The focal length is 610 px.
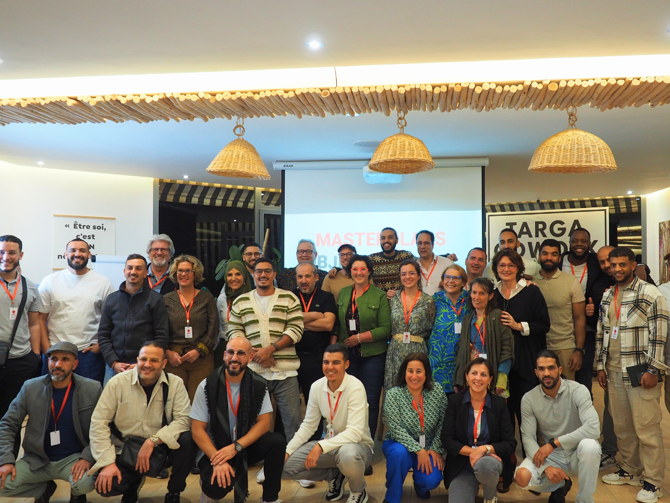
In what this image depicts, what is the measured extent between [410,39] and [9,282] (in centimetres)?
318

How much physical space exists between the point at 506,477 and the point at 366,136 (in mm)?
3550

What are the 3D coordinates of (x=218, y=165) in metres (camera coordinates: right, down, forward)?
(-0.81, -0.60, 4.27)

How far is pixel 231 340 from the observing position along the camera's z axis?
151 inches

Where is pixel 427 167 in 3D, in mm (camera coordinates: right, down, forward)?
(667, -604, 4352)

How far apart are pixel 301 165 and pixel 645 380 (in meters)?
4.74

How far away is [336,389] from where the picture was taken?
3896mm

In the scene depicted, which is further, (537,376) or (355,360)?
(355,360)

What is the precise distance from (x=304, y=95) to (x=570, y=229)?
629cm

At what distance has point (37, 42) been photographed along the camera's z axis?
382 centimetres

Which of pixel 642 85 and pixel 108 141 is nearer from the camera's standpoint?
pixel 642 85

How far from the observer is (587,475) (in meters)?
3.41

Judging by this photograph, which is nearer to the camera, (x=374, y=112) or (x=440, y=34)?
(x=440, y=34)

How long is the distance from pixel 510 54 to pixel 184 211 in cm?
605

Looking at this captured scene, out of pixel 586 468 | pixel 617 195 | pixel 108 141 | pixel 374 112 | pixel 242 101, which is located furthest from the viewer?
pixel 617 195

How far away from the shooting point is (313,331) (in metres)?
4.61

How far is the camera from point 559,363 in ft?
12.7

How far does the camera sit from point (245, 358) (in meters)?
3.83

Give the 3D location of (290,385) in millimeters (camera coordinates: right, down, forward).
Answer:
(-314, 953, 4299)

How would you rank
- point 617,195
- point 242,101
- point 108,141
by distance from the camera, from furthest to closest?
point 617,195
point 108,141
point 242,101

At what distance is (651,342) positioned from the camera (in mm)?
3889

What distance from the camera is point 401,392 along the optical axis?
394 cm

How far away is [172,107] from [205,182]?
15.1 feet
